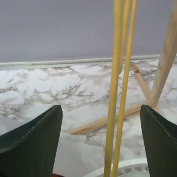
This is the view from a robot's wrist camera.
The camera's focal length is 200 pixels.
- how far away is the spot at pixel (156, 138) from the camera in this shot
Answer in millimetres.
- 101 millimetres
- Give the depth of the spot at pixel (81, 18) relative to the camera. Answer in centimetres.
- 51 centimetres
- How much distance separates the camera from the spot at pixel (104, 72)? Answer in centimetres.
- 65 centimetres
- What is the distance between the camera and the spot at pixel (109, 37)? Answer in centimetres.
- 58 centimetres
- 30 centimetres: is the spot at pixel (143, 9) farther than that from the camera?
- yep
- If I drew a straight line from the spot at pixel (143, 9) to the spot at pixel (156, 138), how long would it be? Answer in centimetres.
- 44 centimetres
